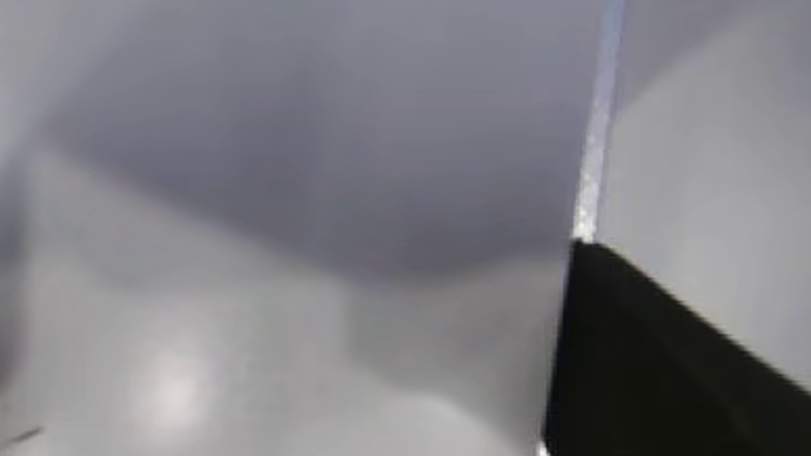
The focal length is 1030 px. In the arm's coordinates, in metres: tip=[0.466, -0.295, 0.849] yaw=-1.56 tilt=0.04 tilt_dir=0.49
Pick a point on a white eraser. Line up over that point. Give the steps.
White eraser: pixel (278, 154)
Where the gripper would land: (251, 310)
Gap right in the image ~ 0.002 m
Gap up in the image ~ 0.027 m
Image right, in the arm's axes = (cos(yaw), sin(yaw)) = (cos(-1.56), sin(-1.56)) = (0.011, -1.000)
Image up, in the arm's axes = (-sin(yaw), cos(yaw)) = (1.000, 0.011)
Move = gap right * image right + gap up * image up = 0.002 * (0.011, -1.000) + 0.027 * (1.000, 0.011) = (0.027, -0.002) m
Target = tip + move = (0.466, -0.295) + (0.027, -0.002) = (0.493, -0.297) m
Length of the move = sqrt(0.027**2 + (-0.002)**2) = 0.027 m
Lined up before moving (within 0.02 m)? 0.027 >= 0.02, so no
